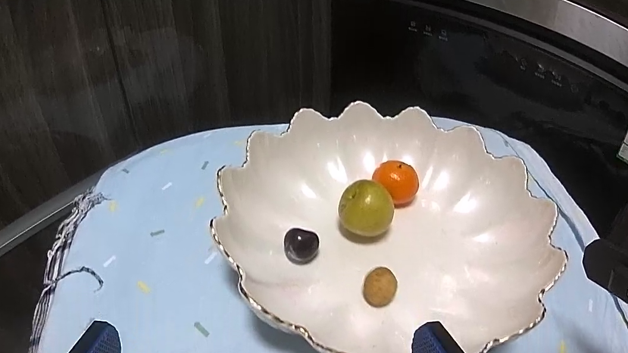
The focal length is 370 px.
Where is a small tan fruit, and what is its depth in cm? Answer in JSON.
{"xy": [380, 286], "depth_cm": 25.4}
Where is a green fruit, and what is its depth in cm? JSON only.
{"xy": [365, 208], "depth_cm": 28.7}
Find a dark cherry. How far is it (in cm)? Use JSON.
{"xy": [300, 246], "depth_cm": 29.0}
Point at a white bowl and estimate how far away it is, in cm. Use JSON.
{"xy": [502, 269], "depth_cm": 25.9}
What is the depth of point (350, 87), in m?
0.66
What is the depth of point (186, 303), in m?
0.28
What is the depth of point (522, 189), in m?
0.27
